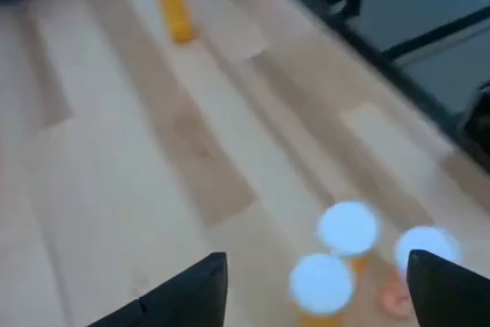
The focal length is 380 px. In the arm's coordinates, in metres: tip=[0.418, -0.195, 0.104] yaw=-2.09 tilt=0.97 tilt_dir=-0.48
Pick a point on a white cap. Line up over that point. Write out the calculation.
White cap: at (321, 276)
Spot straight below the gripper: (316, 325)
Gap right in the picture ≈ 0.003 m
Gap up in the picture ≈ 0.018 m
Picture right, in the arm's axes = (cos(yaw), sin(yaw)) = (cos(-2.09), sin(-2.09)) = (-0.496, -0.868)
Picture up, in the arm's axes = (-sin(yaw), cos(yaw)) = (0.868, -0.496)
Move = gap right × picture right + gap up × picture up = 0.003 × (-0.496, -0.868) + 0.018 × (0.868, -0.496) = (0.014, -0.012) m
New position = tip + move = (0.418, -0.195) + (0.014, -0.012) = (0.432, -0.207) m
Distance to move = √(0.014² + (-0.012)²) = 0.018 m
Lined up to begin with (within 0.02 m)? 0.018 < 0.02, so yes
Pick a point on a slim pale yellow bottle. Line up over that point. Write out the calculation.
Slim pale yellow bottle: at (180, 26)
Spot straight below the gripper: (316, 325)
Gap right in the picture ≈ -0.107 m
Gap up in the picture ≈ 0.274 m
Picture right, in the arm's axes = (cos(yaw), sin(yaw)) = (cos(-2.09), sin(-2.09)) = (-0.496, -0.868)
Picture up, in the arm's axes = (-sin(yaw), cos(yaw)) = (0.868, -0.496)
Move = gap right × picture right + gap up × picture up = -0.107 × (-0.496, -0.868) + 0.274 × (0.868, -0.496) = (0.291, -0.043) m
New position = tip + move = (0.418, -0.195) + (0.291, -0.043) = (0.709, -0.238) m
Distance to move = √(0.291² + (-0.043)²) = 0.294 m
Lined up to begin with (within 0.02 m)? 0.294 ≥ 0.02, so no
